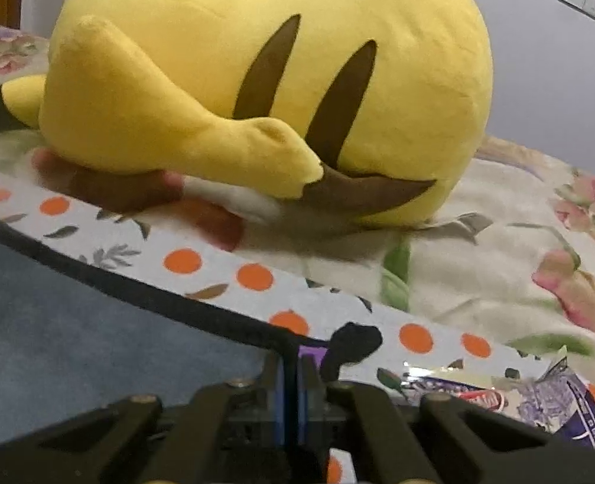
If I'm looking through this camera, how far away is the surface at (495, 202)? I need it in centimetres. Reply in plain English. The z-distance from the camera to the surface at (495, 202) is 47.0 cm.
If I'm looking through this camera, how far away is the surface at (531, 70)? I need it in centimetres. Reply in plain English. The z-distance from the camera to the surface at (531, 70) is 117.8 cm.
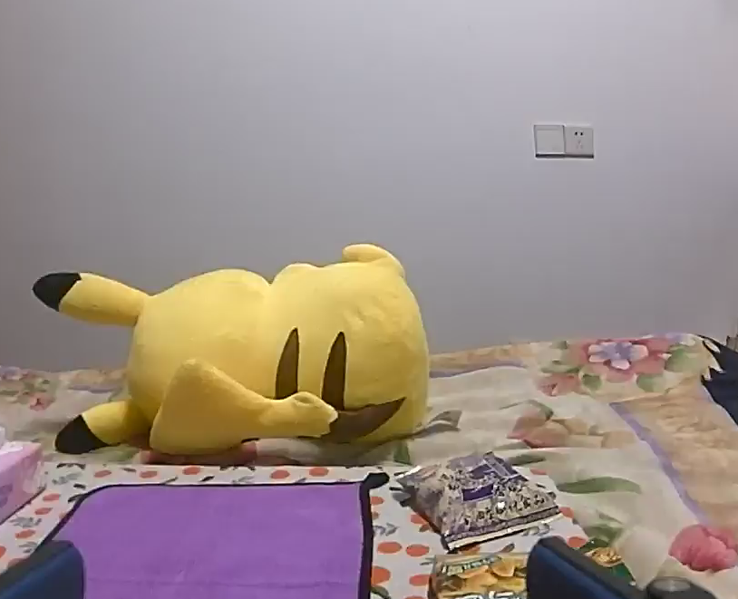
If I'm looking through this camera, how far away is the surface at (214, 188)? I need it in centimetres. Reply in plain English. The z-distance from the camera to the surface at (214, 188) is 190.0 cm.
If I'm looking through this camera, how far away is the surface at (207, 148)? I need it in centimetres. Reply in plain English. The z-distance from the camera to the surface at (207, 148) is 188.2 cm.
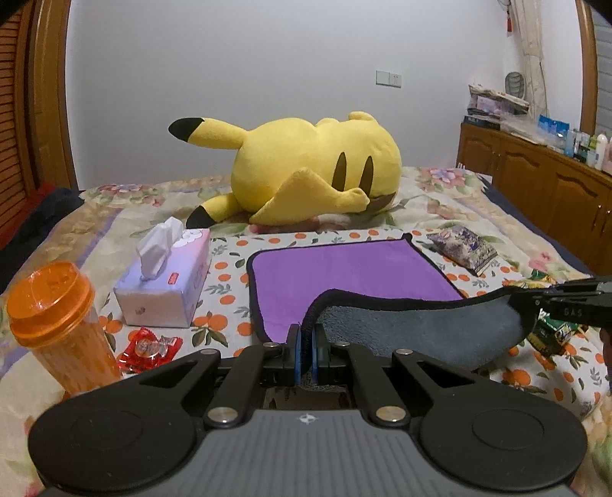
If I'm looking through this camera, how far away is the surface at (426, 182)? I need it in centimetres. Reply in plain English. The z-distance from the camera to the surface at (426, 182) is 92.4 cm.
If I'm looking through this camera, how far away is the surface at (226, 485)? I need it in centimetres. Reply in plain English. The z-distance from the camera to the surface at (226, 485) is 3.7 cm.
